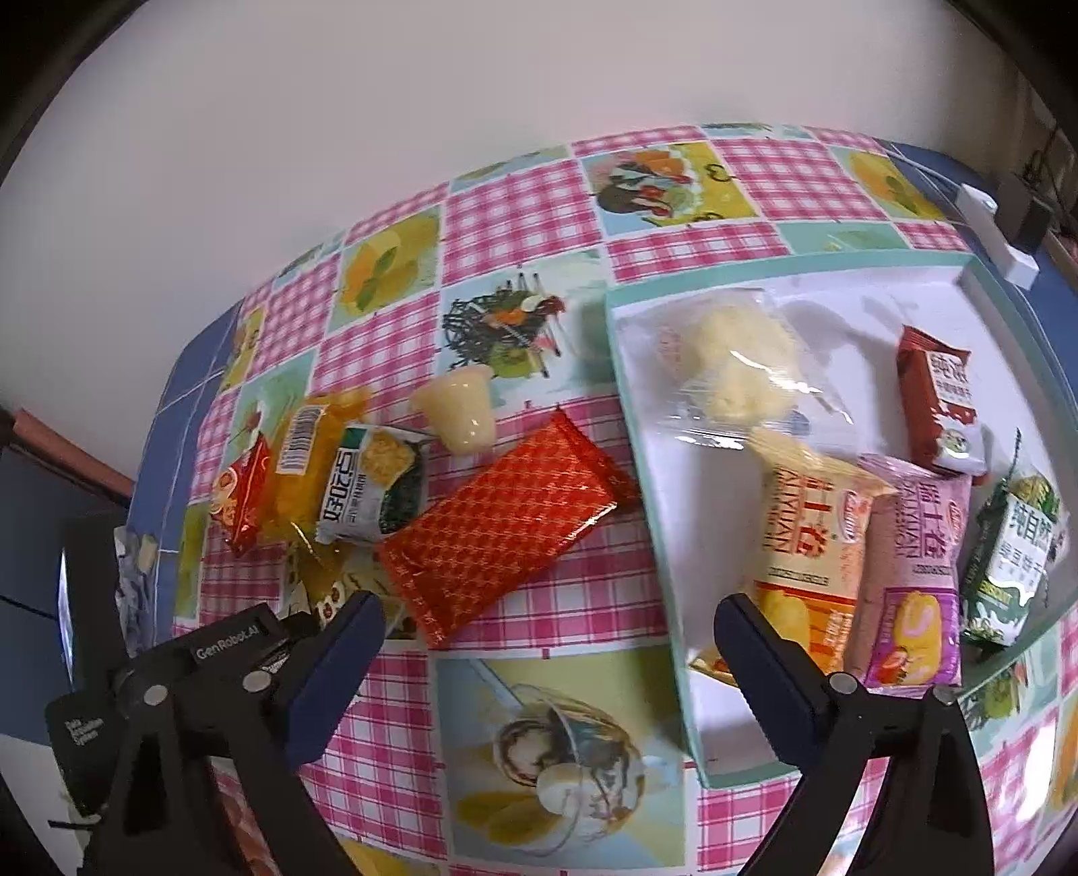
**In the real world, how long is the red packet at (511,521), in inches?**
4.6

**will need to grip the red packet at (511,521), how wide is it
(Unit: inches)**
2.1

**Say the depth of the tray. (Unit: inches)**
7.2

